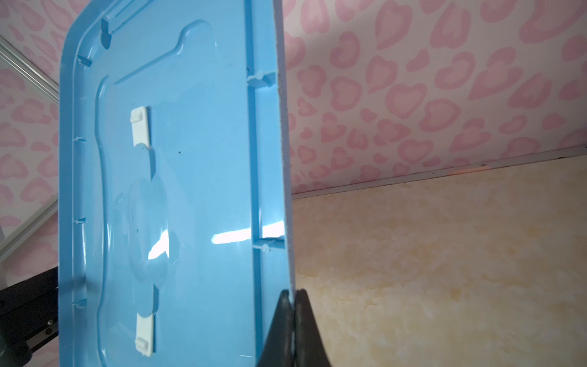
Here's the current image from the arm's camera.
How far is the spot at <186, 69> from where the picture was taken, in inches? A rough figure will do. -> 5 inches
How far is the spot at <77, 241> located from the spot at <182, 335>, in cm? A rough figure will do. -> 15 centimeters
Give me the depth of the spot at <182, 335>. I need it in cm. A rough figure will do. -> 14 centimeters
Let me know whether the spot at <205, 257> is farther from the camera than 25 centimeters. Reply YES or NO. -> NO
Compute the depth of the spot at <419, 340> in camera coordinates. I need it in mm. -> 325 millimeters
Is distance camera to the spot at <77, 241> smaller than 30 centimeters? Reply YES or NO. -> YES
